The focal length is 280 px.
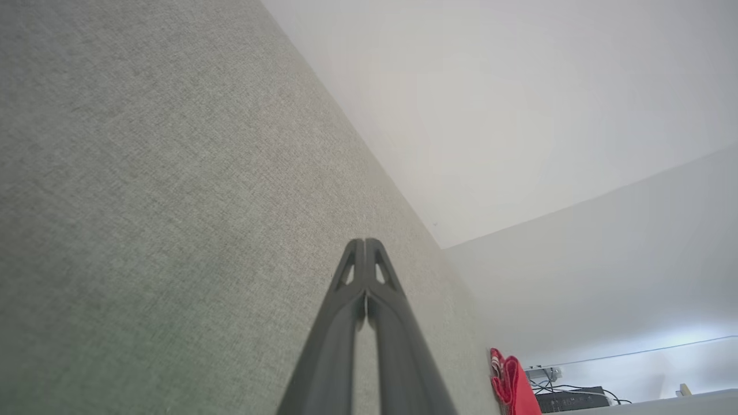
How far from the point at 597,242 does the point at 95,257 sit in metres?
0.993

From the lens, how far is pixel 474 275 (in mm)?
921

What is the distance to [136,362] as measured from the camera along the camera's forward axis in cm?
11.2

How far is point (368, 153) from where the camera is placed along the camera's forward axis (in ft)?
1.332

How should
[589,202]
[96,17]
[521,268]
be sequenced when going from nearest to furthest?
1. [96,17]
2. [589,202]
3. [521,268]

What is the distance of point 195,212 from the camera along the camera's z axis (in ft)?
0.503

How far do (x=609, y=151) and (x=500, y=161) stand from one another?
23.1cm

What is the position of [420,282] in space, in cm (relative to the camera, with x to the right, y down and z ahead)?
(6.4, 7.9, 36.0)

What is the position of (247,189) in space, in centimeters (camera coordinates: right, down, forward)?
(-8.2, -2.0, 18.7)

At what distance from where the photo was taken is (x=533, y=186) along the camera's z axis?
677mm

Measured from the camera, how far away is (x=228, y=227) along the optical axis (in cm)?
16.6

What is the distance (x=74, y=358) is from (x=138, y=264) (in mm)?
42

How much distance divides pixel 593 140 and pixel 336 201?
623 millimetres

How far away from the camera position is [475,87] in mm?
548

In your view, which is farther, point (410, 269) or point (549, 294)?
point (549, 294)

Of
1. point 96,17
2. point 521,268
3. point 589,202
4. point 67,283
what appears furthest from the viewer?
point 521,268

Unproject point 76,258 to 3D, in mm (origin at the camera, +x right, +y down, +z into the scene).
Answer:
(-118, 15, 107)

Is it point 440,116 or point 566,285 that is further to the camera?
point 566,285

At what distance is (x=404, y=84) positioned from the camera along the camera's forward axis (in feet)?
1.823

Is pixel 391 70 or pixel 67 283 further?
pixel 391 70

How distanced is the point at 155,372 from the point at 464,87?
611 mm

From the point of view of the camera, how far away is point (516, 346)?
116.6 cm

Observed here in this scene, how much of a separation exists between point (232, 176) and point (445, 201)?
24.45 inches
